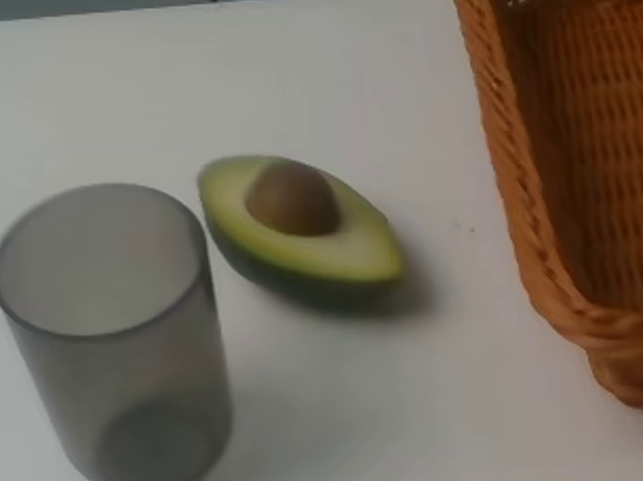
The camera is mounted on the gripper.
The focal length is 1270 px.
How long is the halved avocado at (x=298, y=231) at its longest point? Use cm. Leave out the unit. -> 8.9
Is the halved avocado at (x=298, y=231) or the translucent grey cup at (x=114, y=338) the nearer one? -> translucent grey cup
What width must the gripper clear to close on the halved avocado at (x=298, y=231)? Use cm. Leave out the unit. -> 5.1
